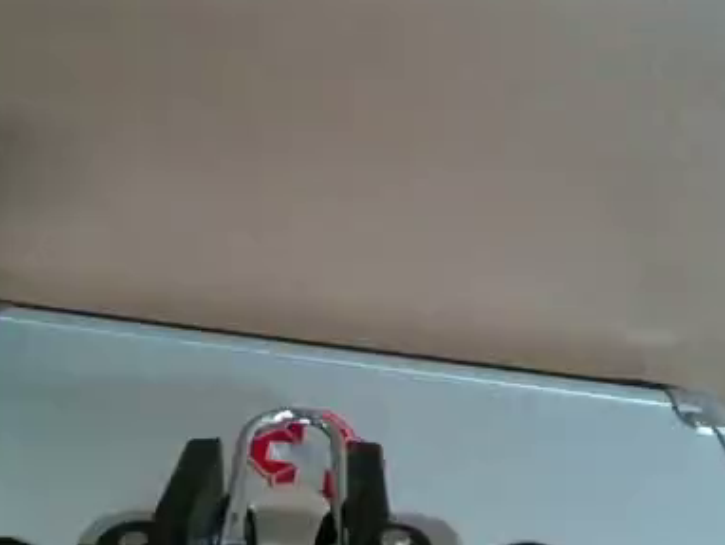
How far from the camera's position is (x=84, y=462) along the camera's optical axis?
172mm

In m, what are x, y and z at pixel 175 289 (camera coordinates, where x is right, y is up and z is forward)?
(-0.059, -0.005, 0.228)

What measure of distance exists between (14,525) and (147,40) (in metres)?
0.123

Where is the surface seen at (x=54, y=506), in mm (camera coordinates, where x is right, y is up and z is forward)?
(-68, -51, 160)

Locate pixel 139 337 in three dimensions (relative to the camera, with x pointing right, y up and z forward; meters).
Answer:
(-0.067, -0.019, 0.220)

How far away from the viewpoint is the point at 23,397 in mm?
189

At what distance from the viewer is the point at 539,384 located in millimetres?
223

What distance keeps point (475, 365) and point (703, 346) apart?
0.223 feet

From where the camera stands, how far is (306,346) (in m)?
0.227

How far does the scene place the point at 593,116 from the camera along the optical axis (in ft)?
0.645

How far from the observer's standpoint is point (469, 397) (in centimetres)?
21.3

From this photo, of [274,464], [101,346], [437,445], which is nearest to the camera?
[274,464]

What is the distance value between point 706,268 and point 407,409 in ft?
0.313

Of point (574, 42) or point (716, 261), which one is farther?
point (716, 261)

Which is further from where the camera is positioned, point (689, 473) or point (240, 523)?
point (689, 473)

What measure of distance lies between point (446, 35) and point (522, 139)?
35 mm

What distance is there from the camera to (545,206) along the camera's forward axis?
209 millimetres

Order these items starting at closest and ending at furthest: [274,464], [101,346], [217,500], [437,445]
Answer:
[217,500]
[274,464]
[437,445]
[101,346]

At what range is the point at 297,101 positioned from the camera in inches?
7.82

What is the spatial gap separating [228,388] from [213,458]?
0.215ft

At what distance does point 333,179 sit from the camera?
8.21 inches

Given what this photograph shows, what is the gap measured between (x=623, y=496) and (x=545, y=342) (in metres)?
0.057

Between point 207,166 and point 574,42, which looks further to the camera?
point 207,166
